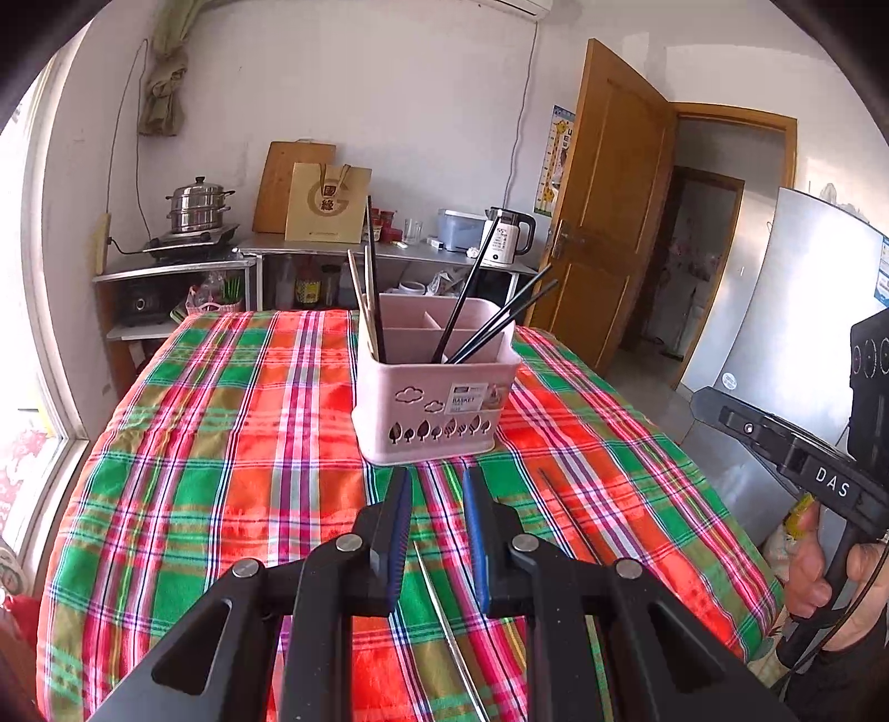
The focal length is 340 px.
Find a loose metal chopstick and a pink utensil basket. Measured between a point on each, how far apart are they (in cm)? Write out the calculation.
Loose metal chopstick: at (445, 628), depth ≈ 19.2 cm
Pink utensil basket: at (436, 392), depth ≈ 30.2 cm
Gap in the image plane ≈ 16.1 cm
Depth gap = 30.2 - 19.2 = 11.0 cm
Total distance = sqrt(gap in the image plane^2 + depth gap^2) = sqrt(16.1^2 + 11.0^2) = 19.5 cm
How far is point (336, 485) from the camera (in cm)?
28.5
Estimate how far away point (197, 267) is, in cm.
88.2
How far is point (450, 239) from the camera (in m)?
1.42
